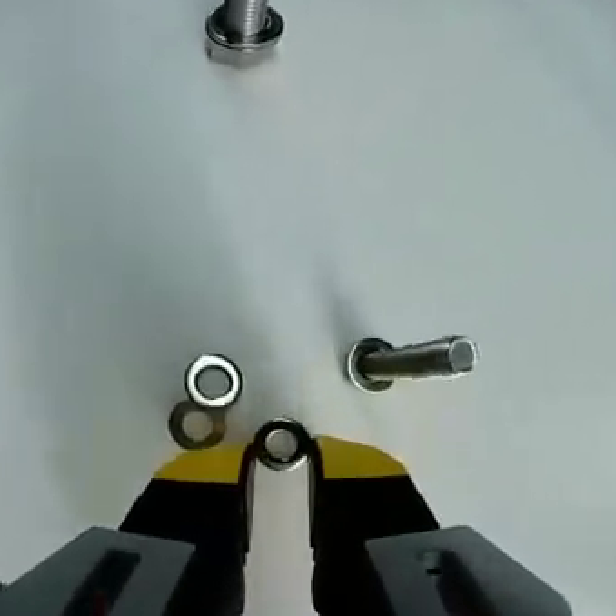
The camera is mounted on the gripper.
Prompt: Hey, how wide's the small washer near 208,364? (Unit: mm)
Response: 19 mm

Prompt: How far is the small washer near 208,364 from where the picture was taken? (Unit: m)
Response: 0.131 m

